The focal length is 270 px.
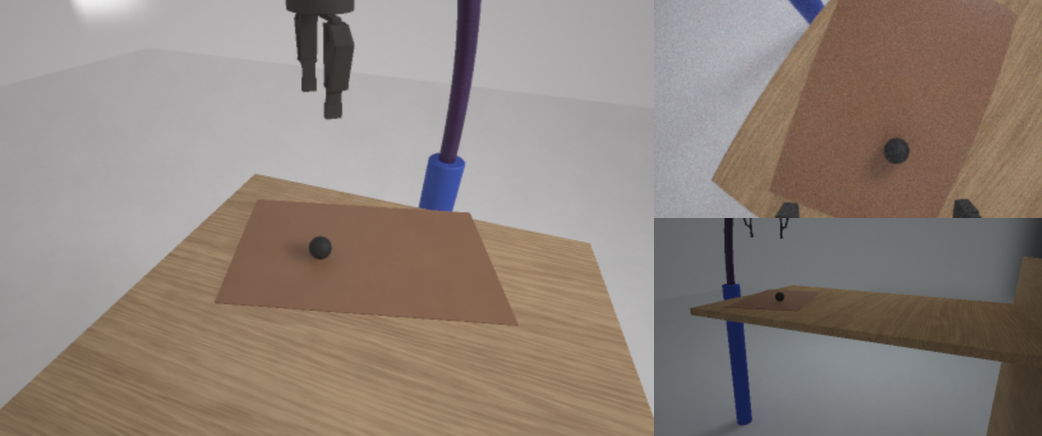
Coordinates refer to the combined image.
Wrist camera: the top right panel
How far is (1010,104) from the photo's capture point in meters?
0.402

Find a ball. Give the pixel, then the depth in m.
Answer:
(896, 151), 0.378 m

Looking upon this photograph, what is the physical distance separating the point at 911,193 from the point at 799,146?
0.649 feet

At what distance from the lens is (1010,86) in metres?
0.400

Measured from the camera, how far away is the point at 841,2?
40.8cm

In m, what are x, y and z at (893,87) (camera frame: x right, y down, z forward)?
(0.069, -0.034, 0.412)

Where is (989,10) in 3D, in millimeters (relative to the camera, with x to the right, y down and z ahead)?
(234, -171, 393)

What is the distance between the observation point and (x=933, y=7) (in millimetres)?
399

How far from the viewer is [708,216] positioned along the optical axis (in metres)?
1.348

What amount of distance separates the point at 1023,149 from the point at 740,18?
132.9 cm

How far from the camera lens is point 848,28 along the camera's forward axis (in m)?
0.410

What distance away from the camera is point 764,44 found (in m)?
1.264

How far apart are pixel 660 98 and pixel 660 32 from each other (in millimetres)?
387

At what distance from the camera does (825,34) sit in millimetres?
413
